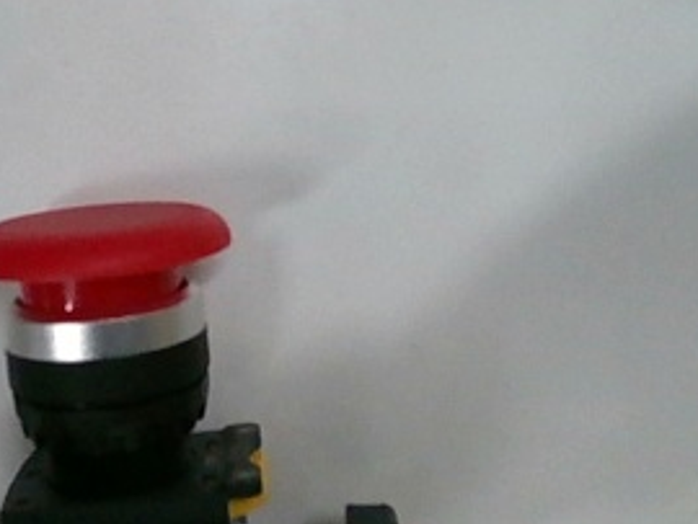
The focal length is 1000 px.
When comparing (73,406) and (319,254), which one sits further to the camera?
(319,254)

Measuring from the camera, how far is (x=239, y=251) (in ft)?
0.549

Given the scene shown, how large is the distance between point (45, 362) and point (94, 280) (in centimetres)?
1.4

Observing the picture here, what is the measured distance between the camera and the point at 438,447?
0.176 m

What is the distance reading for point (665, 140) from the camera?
0.171 m

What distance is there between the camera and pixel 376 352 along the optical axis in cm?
17.2

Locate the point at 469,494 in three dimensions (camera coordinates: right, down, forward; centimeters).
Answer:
(2.0, 4.0, 17.8)

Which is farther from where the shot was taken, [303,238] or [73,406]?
[303,238]

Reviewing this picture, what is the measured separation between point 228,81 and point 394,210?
0.115 feet

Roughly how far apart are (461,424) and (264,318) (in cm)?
3.8

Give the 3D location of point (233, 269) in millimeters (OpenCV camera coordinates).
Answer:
(-20, 1, 168)

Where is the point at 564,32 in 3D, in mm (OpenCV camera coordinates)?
(35, -38, 167)

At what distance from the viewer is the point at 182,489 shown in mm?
144

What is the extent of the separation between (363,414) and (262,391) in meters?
0.018

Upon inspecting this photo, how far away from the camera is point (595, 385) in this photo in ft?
0.580

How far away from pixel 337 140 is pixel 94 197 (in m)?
0.042

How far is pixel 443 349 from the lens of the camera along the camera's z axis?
173mm

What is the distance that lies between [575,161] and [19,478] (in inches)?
4.03

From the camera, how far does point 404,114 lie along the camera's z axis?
167mm

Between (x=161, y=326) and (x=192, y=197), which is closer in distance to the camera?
(x=161, y=326)

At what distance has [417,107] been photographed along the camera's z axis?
0.167 meters
